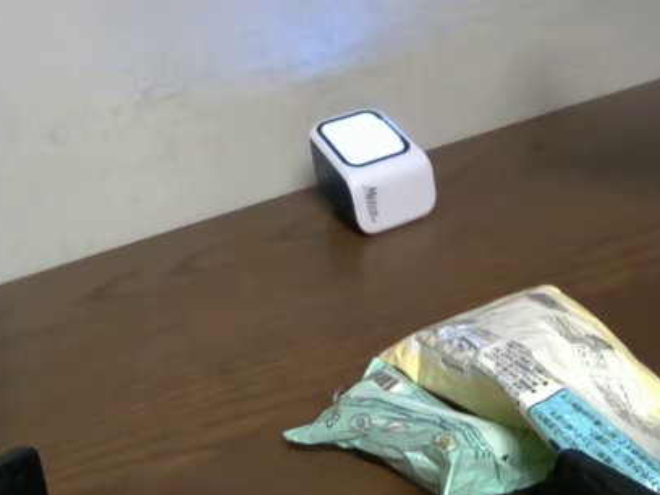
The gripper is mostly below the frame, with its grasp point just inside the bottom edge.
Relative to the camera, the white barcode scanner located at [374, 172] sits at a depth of 47.7 cm.
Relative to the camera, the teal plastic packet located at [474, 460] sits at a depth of 24.2 cm.
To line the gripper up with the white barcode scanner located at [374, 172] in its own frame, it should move 7.7 cm right and 4.0 cm down.
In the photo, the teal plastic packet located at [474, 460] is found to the right of the gripper.
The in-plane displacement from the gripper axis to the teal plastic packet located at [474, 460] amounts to 8.6 cm right and 10.4 cm down.
